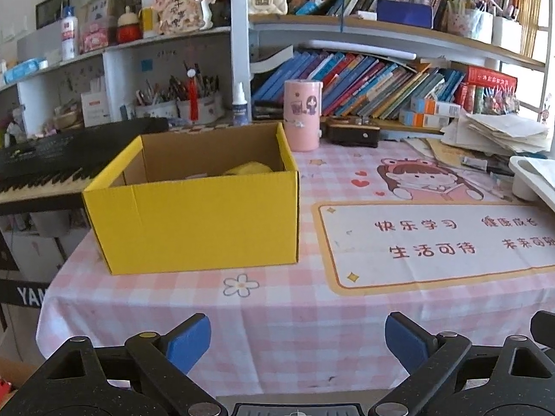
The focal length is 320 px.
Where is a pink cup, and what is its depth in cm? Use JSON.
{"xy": [301, 94], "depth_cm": 63.3}
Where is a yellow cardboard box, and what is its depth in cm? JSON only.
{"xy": [156, 218], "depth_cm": 31.7}
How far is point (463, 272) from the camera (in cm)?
36.4
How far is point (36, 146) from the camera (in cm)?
70.2
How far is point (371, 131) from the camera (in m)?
0.73
